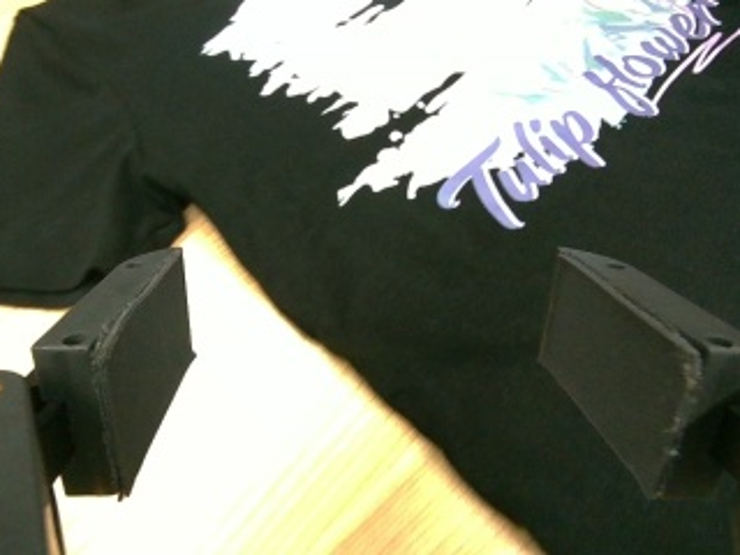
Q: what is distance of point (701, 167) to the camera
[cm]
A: 22.5
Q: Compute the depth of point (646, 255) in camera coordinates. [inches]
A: 8.0
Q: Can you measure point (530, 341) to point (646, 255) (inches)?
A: 2.4
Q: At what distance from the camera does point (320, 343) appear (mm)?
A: 187
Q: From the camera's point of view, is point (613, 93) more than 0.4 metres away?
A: No
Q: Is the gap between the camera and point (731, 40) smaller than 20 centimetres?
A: No
